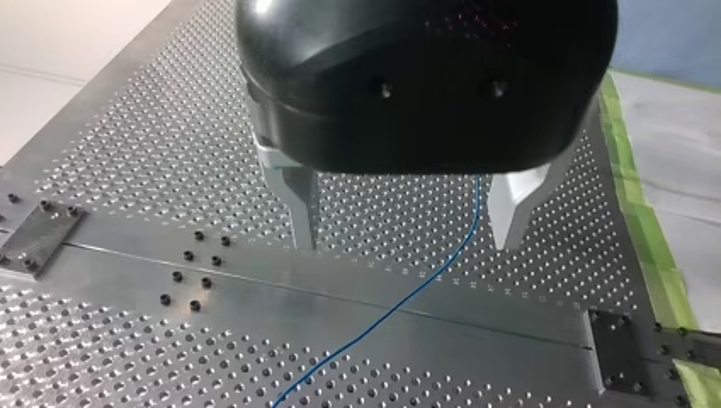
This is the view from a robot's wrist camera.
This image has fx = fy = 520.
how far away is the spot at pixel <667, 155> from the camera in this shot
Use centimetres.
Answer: Roughly 85.9 centimetres.
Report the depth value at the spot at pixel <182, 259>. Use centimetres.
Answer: About 55.9 centimetres from the camera.
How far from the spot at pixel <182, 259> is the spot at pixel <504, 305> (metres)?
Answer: Estimated: 0.356 metres.
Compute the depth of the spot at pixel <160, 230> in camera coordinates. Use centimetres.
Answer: Around 58.2 centimetres.
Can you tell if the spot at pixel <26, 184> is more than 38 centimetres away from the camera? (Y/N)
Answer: Y
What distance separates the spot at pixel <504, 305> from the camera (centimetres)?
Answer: That's 57.7 centimetres.
